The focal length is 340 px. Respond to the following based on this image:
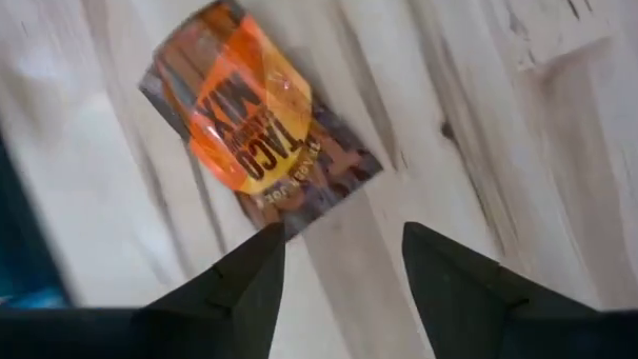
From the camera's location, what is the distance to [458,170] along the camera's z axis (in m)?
0.174

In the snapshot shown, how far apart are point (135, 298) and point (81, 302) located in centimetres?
5.0

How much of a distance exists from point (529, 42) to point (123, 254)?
27.2 cm

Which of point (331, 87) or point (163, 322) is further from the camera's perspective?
point (331, 87)

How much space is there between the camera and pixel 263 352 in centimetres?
8.2

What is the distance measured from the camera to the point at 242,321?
2.49 inches

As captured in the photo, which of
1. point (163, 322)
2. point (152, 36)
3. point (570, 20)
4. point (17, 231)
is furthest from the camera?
point (17, 231)

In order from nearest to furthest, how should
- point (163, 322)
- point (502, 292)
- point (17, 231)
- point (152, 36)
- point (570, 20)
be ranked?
point (163, 322) → point (502, 292) → point (570, 20) → point (152, 36) → point (17, 231)

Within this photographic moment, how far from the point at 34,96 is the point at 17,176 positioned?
0.063 metres

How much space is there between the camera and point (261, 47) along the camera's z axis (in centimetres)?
17.0

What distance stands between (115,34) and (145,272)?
6.14 inches

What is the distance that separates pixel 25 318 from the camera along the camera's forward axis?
0.033 m

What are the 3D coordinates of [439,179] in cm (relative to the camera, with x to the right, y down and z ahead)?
(6.2, 0.0, 17.7)

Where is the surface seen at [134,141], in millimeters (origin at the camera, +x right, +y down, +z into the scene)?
(-119, -24, 216)

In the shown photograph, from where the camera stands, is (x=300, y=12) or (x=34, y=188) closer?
(x=300, y=12)

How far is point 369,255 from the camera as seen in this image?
193 millimetres

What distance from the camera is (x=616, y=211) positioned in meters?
0.160

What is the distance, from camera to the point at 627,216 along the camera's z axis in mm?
160

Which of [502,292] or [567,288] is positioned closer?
[502,292]

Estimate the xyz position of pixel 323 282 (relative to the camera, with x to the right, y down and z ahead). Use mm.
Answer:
(3, 61, 203)

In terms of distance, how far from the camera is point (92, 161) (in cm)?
22.6

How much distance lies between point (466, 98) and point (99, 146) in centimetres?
22.6

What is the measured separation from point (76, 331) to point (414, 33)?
174 millimetres
